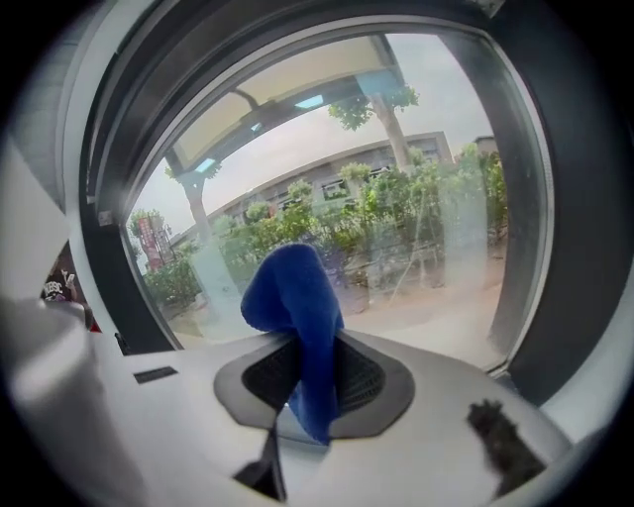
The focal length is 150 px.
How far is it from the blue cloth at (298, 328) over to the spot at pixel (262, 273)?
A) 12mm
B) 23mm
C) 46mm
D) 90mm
C

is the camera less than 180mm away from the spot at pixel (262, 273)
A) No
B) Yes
B

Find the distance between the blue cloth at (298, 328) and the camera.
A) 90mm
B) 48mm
A

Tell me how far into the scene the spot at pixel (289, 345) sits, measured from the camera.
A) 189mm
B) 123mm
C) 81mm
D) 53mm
C

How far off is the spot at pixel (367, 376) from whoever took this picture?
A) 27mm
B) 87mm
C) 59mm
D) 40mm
C

